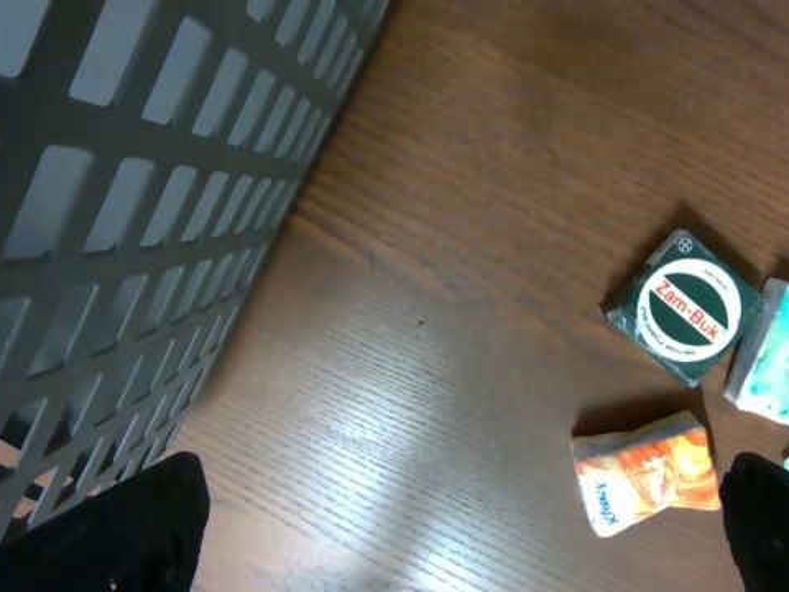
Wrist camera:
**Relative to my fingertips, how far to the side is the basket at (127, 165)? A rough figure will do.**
left by 3 in

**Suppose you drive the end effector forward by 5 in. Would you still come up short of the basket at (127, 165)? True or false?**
false

